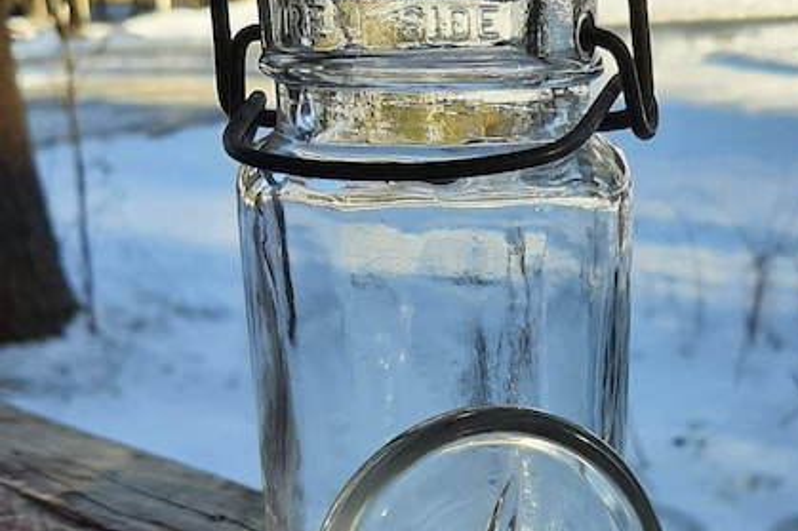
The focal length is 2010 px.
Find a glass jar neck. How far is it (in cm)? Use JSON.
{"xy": [427, 44], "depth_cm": 41.7}
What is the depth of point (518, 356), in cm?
46.8
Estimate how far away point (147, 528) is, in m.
0.56
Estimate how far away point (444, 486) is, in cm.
41.6
